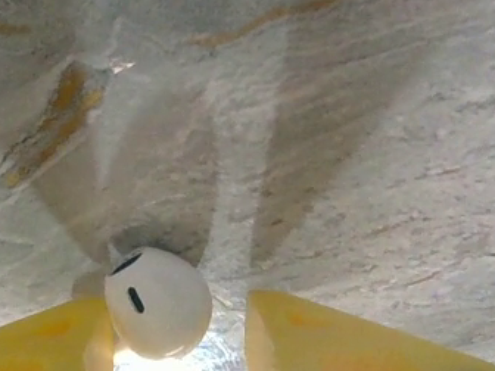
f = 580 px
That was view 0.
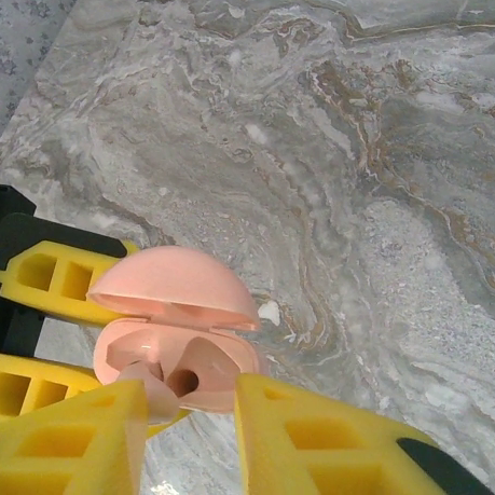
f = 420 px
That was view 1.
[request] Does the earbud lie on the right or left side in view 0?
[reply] left
